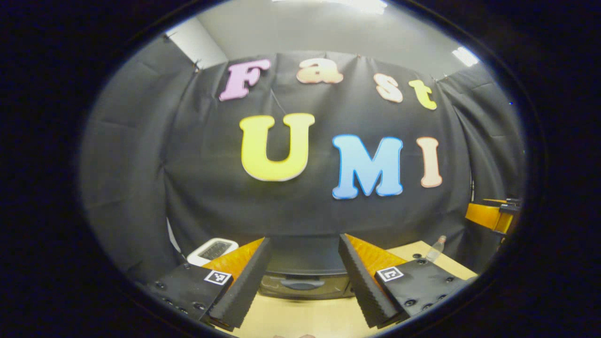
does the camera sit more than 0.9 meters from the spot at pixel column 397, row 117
No
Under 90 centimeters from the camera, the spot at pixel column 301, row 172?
Yes
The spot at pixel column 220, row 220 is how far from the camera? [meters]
The camera is 0.576 meters from the spot at pixel column 220, row 220.
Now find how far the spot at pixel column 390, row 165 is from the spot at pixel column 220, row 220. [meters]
Around 0.777 meters.
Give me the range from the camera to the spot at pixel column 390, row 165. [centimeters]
It's 52.7 centimeters away.
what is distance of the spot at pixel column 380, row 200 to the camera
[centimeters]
Looks like 54.1 centimeters.
